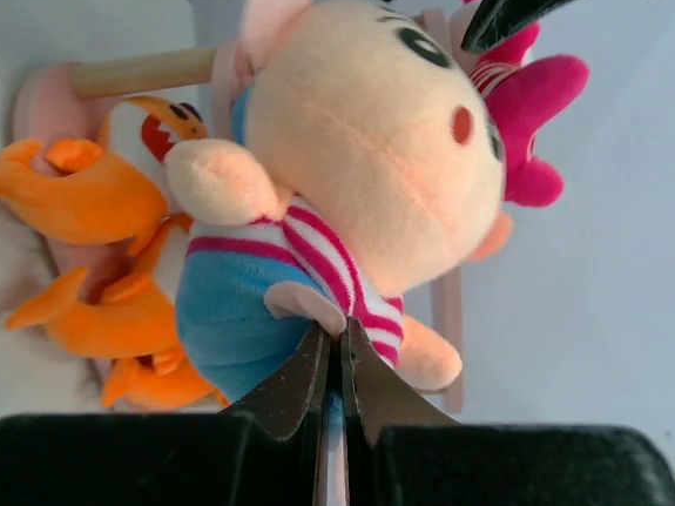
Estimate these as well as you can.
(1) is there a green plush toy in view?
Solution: no
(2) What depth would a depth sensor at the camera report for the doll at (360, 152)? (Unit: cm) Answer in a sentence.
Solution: From the look of it, the doll at (360, 152) is 15.4 centimetres from the camera.
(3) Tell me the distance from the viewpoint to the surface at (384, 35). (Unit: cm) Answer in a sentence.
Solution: The distance from the camera to the surface at (384, 35) is 16.5 centimetres.
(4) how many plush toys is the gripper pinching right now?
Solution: just one
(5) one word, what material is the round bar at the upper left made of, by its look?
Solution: wood
